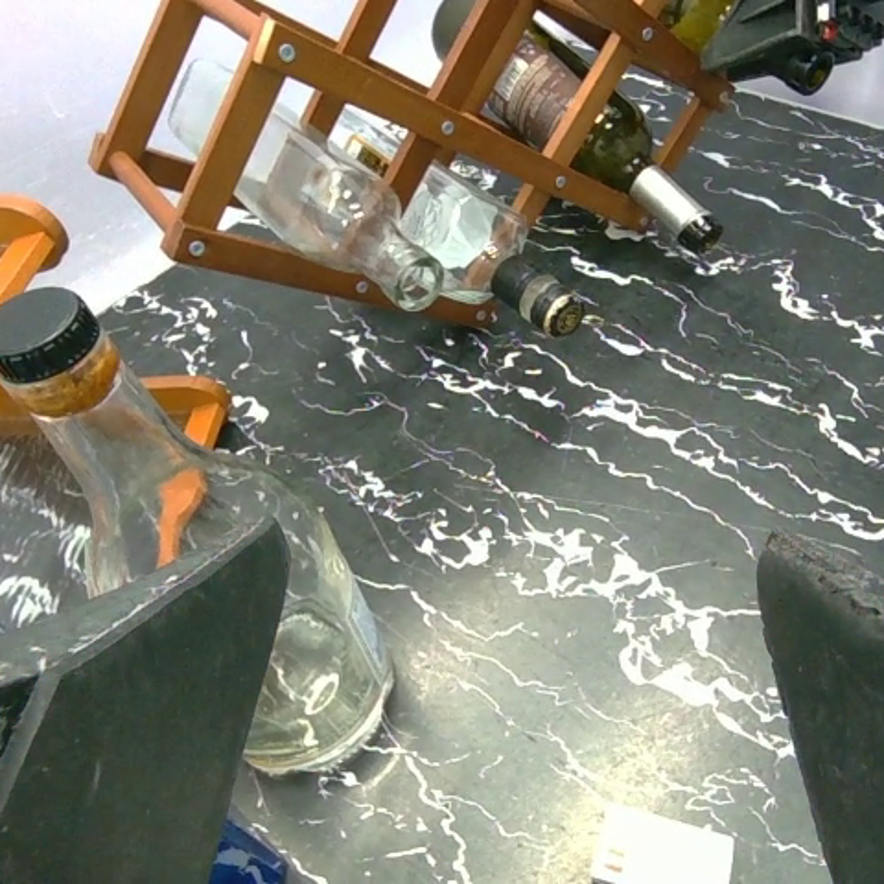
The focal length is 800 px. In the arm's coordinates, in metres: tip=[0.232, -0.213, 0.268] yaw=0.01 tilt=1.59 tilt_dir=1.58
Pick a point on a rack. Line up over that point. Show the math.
Rack: at (431, 105)
Going straight down, the gripper lands at: (567, 873)
Offset right in the image ≈ -0.059 m
Offset up in the image ≈ 0.341 m
Image right, in the arm's axes = (cos(yaw), sin(yaw)) = (cos(0.01), sin(0.01)) = (1.000, 0.010)
Image up, in the arm's axes = (-sin(yaw), cos(yaw)) = (-0.010, 1.000)
Move = offset right × image right + offset up × image up = -0.059 × (1.000, 0.010) + 0.341 × (-0.010, 1.000) = (-0.062, 0.340) m
Goal = tip + move = (0.232, -0.213) + (-0.062, 0.340) = (0.170, 0.127) m
Distance to move = √((-0.062)² + 0.340²) = 0.346 m
Lined up already (within 0.02 m)? 0.346 ≥ 0.02, so no
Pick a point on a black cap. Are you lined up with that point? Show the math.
Black cap: at (41, 326)
Going straight down, the gripper lands at: (567, 873)
Offset right in the image ≈ -0.126 m
Offset up in the image ≈ 0.074 m
Image right, in the arm's axes = (cos(yaw), sin(yaw)) = (cos(0.01), sin(0.01)) = (1.000, 0.010)
Image up, in the arm's axes = (-sin(yaw), cos(yaw)) = (-0.010, 1.000)
Move = offset right × image right + offset up × image up = -0.126 × (1.000, 0.010) + 0.074 × (-0.010, 1.000) = (-0.127, 0.073) m
Goal = tip + move = (0.232, -0.213) + (-0.127, 0.073) = (0.105, -0.140) m
Distance to move = √((-0.127)² + 0.073²) = 0.146 m
Lined up (within 0.02 m)? 0.146 ≥ 0.02, so no
